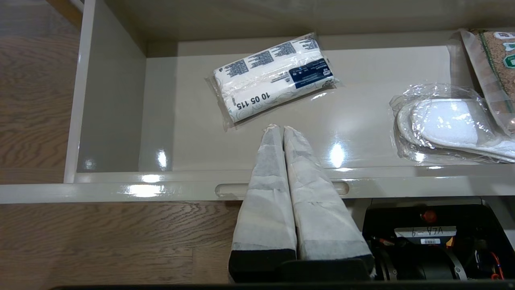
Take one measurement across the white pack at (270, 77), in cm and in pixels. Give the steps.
True span ≈ 10.0 cm
Edge pixels: (260, 51), (281, 104)
Span in the image = sqrt((281 - 260)^2 + (104 - 51)^2) = 57 px
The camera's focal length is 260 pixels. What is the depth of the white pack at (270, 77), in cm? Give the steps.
Distance = focal length * true span / span in the image = 260 * 10.0 / 57 = 45.6 cm
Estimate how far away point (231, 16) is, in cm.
43.3
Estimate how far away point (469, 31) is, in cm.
46.0
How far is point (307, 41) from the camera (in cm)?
45.6
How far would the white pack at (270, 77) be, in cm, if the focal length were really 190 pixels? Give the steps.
Distance = focal length * true span / span in the image = 190 * 10.0 / 57 = 33.3 cm
